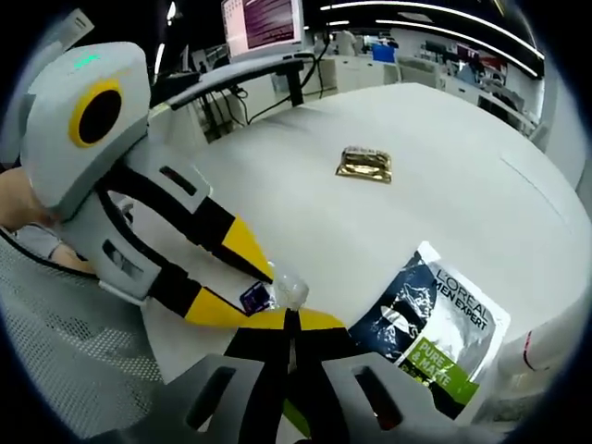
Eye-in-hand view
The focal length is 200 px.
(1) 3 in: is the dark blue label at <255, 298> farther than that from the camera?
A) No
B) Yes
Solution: B
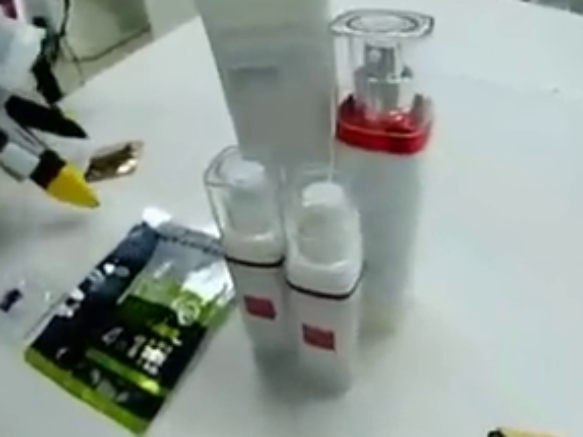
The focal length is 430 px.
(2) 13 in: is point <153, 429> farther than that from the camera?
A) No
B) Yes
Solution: A
